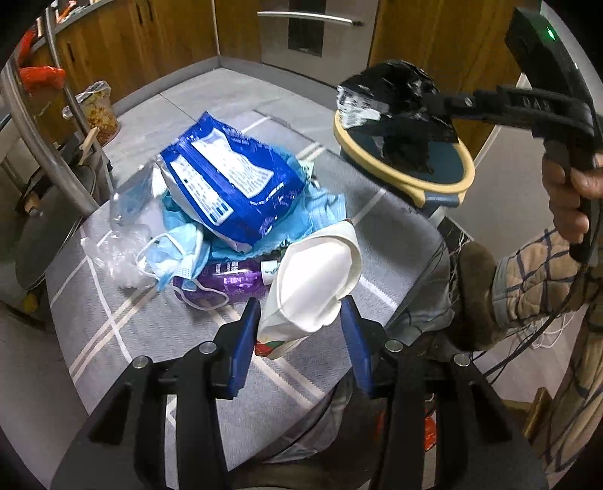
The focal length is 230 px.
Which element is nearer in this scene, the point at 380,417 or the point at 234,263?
the point at 234,263

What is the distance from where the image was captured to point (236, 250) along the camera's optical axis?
217 millimetres

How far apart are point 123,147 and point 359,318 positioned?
1109mm

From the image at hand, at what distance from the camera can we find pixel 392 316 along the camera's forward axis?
226 millimetres

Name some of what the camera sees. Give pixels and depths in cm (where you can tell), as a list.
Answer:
- small white carton [280, 349]
- white mask [320, 274]: 9.5 cm
- clear plastic bag [127, 225]
- purple bottle [230, 281]: 20.6 cm
- blue wipes pack [230, 181]: 20.3 cm

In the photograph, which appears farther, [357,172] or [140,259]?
[357,172]

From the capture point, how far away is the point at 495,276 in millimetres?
369

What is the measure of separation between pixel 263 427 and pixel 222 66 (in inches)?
67.56

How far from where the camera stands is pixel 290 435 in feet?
1.039

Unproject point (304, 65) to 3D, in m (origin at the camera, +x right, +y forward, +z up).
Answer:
(0.024, 0.729, 0.738)

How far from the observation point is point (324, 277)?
0.096m

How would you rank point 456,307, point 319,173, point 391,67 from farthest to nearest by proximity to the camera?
point 456,307 → point 319,173 → point 391,67

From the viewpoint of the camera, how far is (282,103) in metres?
0.833

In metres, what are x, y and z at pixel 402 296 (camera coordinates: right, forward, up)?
(0.112, 0.226, -0.053)

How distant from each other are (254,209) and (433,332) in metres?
0.445

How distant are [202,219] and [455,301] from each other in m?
0.548

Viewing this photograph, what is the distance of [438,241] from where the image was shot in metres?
0.269

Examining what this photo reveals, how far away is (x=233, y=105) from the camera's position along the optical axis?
2.718 feet
